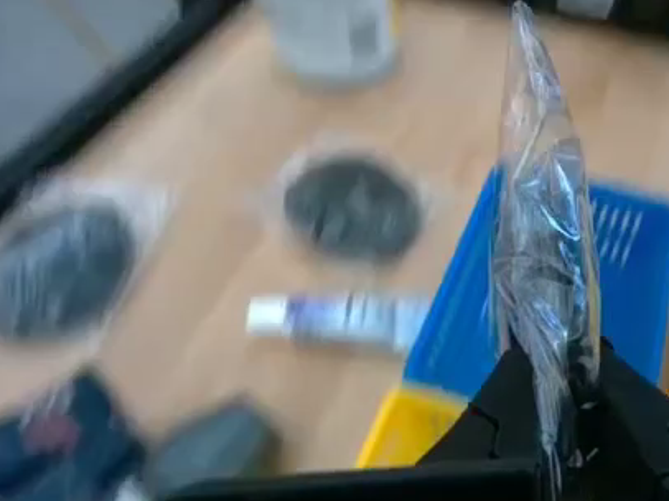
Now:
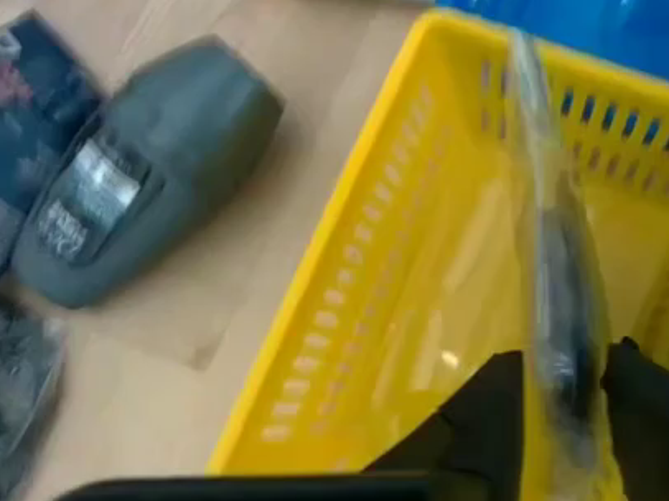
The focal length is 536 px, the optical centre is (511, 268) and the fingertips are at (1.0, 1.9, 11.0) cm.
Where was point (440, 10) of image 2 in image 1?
[407, 387]
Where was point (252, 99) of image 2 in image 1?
[262, 440]
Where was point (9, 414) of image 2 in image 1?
out of view
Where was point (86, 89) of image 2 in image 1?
[129, 434]
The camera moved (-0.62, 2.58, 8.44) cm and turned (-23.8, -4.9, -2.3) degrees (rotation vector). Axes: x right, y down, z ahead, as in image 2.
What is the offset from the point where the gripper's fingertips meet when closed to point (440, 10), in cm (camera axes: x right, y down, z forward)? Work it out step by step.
In image 1: (407, 387)
Lens distortion: small
Without the rotation = (407, 387) rotated by (23.8, 4.9, 2.3) degrees = (455, 158)
Shift in y = 158 - 10 = 148 px
Pixels from centre = 158 - 268 = -110 px
Depth = (focal length * move down - pixels from centre * move ahead) / shift = (536 * 2.58 - (-110) * 8.44) / 148 = (1382.88 - (-928.4)) / 148 = 2311.28 / 148 = 15.6 cm
Right of the camera = (x - centre x) * depth / focal length = (440 - 511) * 15.6 / 536 = -2.1 cm
Down from the camera = (y - centre y) * depth / focal length = (10 - 268) * 15.6 / 536 = -7.5 cm
From the fingertips = (right, down, depth) - fingertips = (-2.1, -7.5, 15.6) - (1.0, 1.9, 11.0) = (-3.1, -9.4, 4.6) cm
Between the fingers? no
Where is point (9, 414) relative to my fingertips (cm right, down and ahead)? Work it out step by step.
In image 1: out of view, so can't triangulate
Depth by eye ≈ 18.2 cm
Right of the camera ≈ -17.3 cm
Down from the camera ≈ 5.0 cm
From the fingertips = (right, down, depth) - fingertips = (-17.3, 5.0, 18.2) - (1.0, 1.9, 11.0) = (-18.3, 3.1, 7.2) cm
Between the fingers? no
